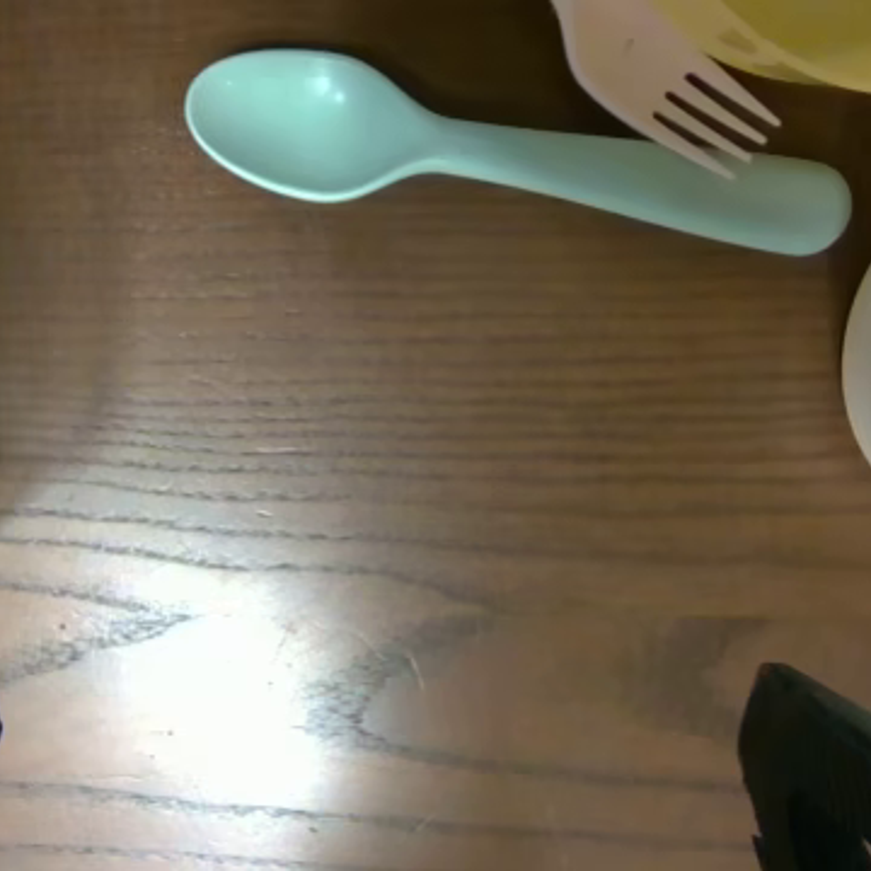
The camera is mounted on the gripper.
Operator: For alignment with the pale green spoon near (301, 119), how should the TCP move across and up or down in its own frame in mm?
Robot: Left by 13mm, up by 62mm.
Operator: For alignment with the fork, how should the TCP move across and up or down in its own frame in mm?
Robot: Right by 64mm, up by 75mm.
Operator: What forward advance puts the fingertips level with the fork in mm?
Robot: Approximately 131mm.
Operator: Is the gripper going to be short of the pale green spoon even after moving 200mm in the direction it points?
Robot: No.
